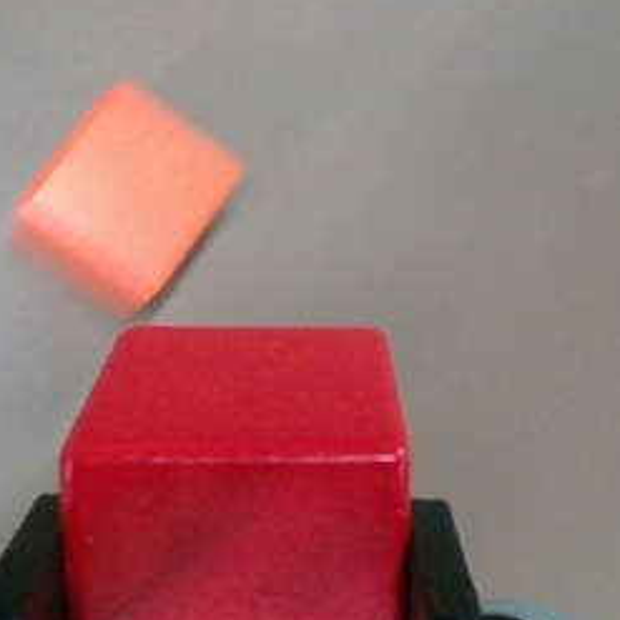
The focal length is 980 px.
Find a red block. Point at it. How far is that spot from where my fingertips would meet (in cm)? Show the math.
Where the fingertips would meet: at (240, 549), depth: about 16.4 cm
Red block: at (234, 465), depth: about 13.9 cm
Forward = object depth - fingertip depth = 13.9 - 16.4 = -2.5 cm
Right of the fingertips: about 0.1 cm
Down from the fingertips: about -2.2 cm
Total distance = sqrt(forward^2 + right^2 + down^2) = sqrt((-2.5)^2 + 0.1^2 + (-2.2)^2) = 3.3 cm
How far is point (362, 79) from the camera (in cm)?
38.6
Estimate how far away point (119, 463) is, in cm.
13.9
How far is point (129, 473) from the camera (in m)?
0.139
